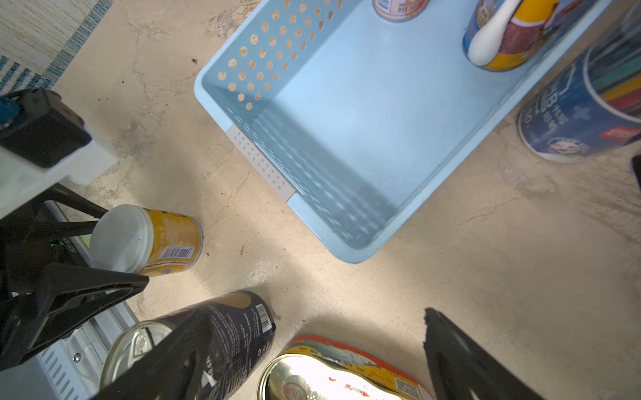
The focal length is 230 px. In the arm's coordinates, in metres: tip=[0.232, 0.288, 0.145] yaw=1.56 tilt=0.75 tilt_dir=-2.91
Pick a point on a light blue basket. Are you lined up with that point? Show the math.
Light blue basket: pixel (377, 107)
Where the gripper would land if lowered vertically: (347, 290)
Offset right in the image ~ 0.039 m
Offset up in the image ~ 0.181 m
Image right, in the arm's axes = (cos(yaw), sin(yaw)) = (cos(1.56), sin(1.56)) = (0.011, 1.000)
Image up, in the arm's axes = (-sin(yaw), cos(yaw)) = (-1.000, 0.011)
Move = offset right * image right + offset up * image up = 0.039 * (0.011, 1.000) + 0.181 * (-1.000, 0.011) = (-0.181, 0.041) m
Target = tip + move = (0.232, 0.288) + (-0.181, 0.041) = (0.051, 0.329) m
Distance to move = sqrt((-0.181)**2 + 0.041**2) = 0.186 m
Lined up (within 0.02 m)? 0.186 >= 0.02, so no
